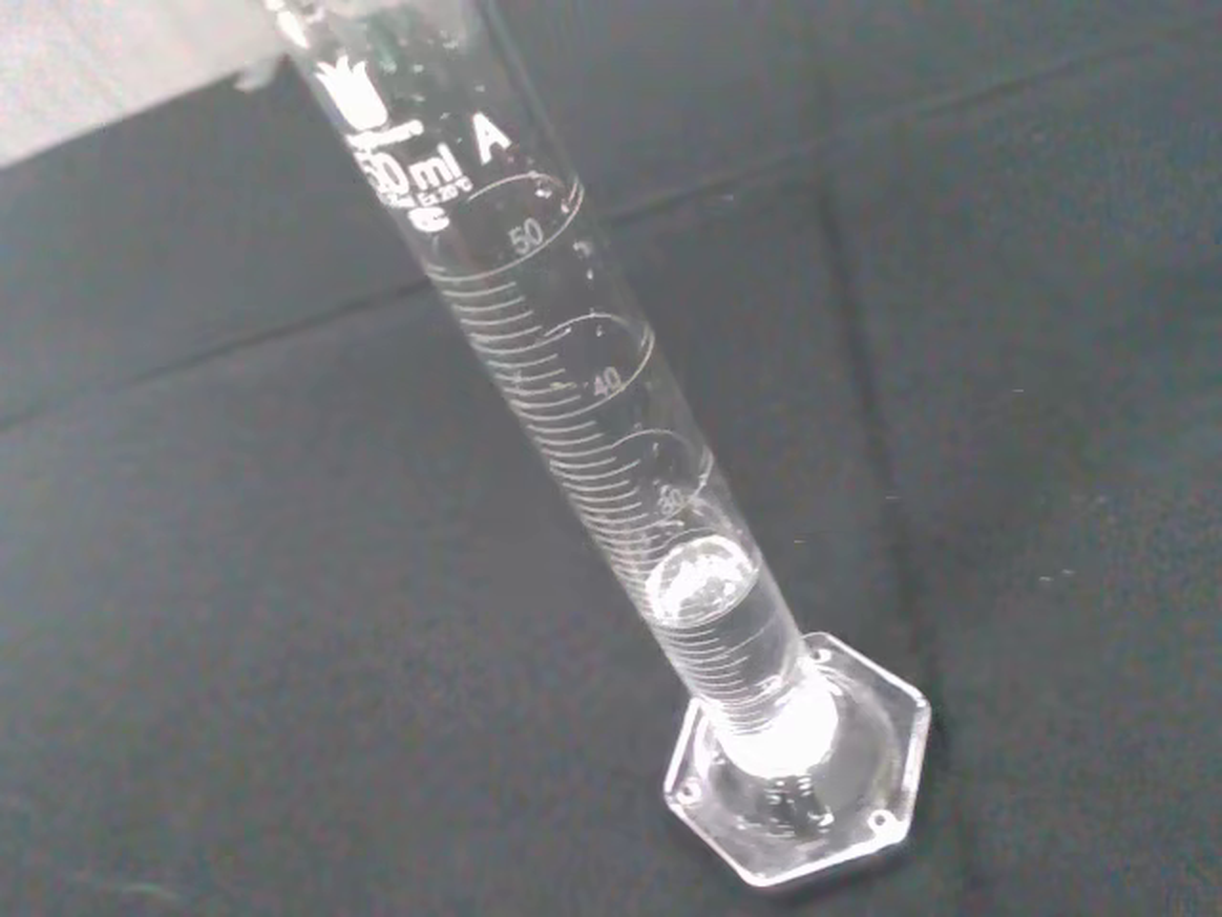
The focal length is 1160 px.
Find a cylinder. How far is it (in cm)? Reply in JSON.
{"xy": [426, 94], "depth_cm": 14.4}
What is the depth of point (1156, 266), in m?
0.333
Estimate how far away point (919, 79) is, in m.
0.450
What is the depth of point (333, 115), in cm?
15.0
